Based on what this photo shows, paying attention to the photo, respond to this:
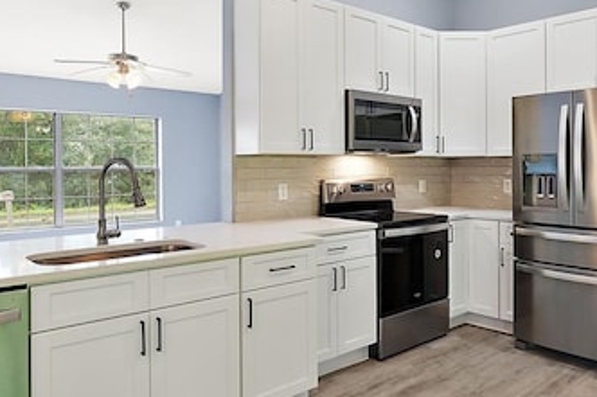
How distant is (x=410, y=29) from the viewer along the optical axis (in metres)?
4.02

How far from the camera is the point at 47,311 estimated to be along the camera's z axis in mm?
2180

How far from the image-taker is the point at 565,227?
134 inches

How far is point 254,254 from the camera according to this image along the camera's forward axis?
2700 millimetres

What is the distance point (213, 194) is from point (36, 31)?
4.16m

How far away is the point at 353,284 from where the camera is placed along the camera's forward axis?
335cm

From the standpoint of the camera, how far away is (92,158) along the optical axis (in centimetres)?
876

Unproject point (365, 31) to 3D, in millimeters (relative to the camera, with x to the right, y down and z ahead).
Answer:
(485, -1188, 3693)

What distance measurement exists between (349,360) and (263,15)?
7.27ft

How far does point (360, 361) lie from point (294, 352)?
2.79ft

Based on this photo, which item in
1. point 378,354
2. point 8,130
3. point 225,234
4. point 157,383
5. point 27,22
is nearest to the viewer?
point 157,383

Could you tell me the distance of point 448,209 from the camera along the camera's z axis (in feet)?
15.0

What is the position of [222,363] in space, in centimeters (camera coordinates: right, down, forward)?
(-33, 75, 262)

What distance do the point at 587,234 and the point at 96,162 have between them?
7.51m

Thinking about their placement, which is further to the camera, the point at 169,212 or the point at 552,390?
the point at 169,212

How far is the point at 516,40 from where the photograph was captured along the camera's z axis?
4.03 meters

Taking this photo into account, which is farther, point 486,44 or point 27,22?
point 27,22

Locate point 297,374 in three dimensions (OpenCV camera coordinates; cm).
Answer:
(1, 90, 292)

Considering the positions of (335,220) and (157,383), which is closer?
(157,383)

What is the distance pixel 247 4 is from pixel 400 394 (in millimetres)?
2454

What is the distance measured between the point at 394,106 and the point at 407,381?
1.86 meters

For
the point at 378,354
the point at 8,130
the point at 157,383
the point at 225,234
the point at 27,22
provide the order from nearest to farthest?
the point at 157,383 → the point at 225,234 → the point at 378,354 → the point at 27,22 → the point at 8,130

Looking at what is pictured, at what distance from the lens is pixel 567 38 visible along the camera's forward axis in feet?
12.2
